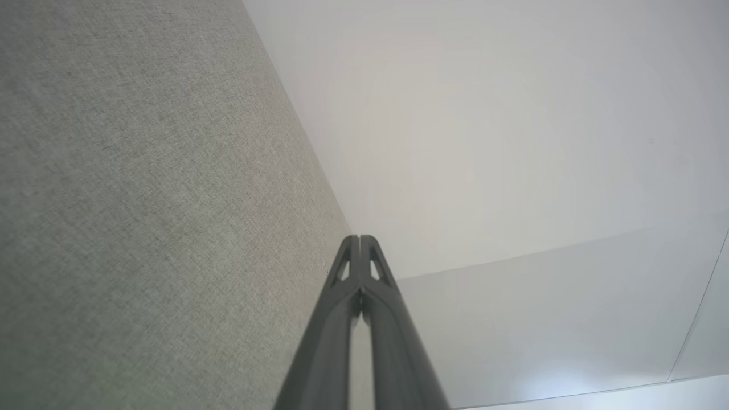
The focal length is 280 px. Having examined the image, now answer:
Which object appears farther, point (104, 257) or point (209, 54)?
point (209, 54)

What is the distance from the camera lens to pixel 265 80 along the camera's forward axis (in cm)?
33.8

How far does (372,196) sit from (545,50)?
17.11 inches

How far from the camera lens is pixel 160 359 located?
0.139 metres

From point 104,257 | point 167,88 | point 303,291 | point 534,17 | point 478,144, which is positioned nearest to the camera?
point 104,257

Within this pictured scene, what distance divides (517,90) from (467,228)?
12.67 inches

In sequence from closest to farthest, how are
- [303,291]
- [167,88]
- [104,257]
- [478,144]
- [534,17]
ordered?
[104,257] < [167,88] < [303,291] < [534,17] < [478,144]

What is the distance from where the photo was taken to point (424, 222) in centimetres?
70.4

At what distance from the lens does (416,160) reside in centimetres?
62.0

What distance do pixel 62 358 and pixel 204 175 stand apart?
12.6cm

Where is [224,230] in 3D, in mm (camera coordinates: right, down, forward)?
(-101, 9, 198)

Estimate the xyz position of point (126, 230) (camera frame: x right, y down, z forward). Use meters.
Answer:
(-0.122, 0.007, 0.138)

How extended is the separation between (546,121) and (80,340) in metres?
0.670

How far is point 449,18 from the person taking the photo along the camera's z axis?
1.541 ft

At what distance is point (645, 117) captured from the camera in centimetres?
49.7

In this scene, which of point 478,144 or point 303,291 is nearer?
point 303,291

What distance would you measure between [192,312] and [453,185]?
579mm

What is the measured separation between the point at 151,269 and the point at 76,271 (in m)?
0.033

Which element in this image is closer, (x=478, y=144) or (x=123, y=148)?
(x=123, y=148)

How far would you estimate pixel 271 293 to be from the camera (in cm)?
22.7

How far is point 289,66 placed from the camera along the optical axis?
0.547m

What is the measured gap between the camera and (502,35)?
464mm

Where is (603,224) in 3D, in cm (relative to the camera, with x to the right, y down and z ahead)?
(54.9, 1.5, 62.6)
